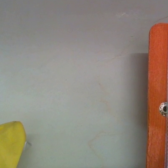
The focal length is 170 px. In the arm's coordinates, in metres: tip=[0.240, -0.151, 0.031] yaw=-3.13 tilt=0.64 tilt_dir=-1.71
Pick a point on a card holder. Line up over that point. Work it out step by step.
Card holder: at (156, 102)
Where the gripper would land: (103, 124)
Error right in the picture ≈ 0.029 m
Error up in the picture ≈ 0.015 m
Picture right, in the arm's axes = (cos(yaw), sin(yaw)) = (cos(-3.13), sin(-3.13)) = (-1.000, -0.012)
Picture up, in the arm's axes = (-sin(yaw), cos(yaw)) = (0.012, -1.000)
Move = error right · picture right + error up · picture up = 0.029 · (-1.000, -0.012) + 0.015 · (0.012, -1.000) = (-0.029, -0.015) m
Goal = tip + move = (0.240, -0.151) + (-0.029, -0.015) = (0.211, -0.166) m
Distance to move = √((-0.029)² + (-0.015)²) = 0.033 m
Lined up already (within 0.02 m)? 0.033 ≥ 0.02, so no
